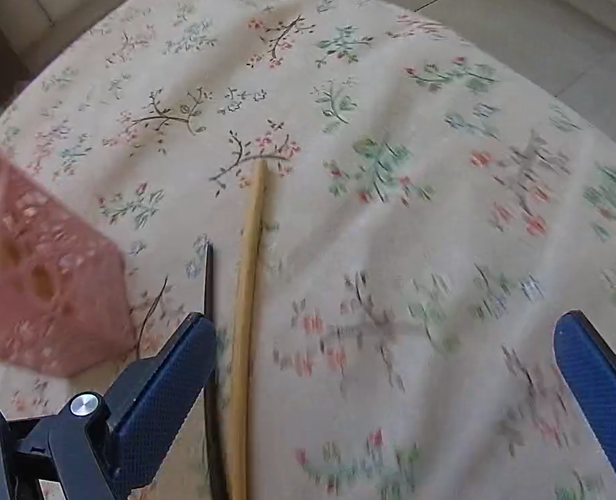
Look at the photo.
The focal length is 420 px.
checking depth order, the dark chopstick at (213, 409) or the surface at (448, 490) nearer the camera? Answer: surface at (448, 490)
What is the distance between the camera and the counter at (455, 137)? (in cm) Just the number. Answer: 20.5
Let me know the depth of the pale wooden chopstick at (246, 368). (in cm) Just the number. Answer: 18.6
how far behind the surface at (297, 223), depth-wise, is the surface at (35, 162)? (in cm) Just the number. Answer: 8.0
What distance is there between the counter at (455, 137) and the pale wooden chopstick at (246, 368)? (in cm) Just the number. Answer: 15.7
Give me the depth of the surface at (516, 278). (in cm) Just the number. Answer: 17.0
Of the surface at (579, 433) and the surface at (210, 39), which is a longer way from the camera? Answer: surface at (210, 39)
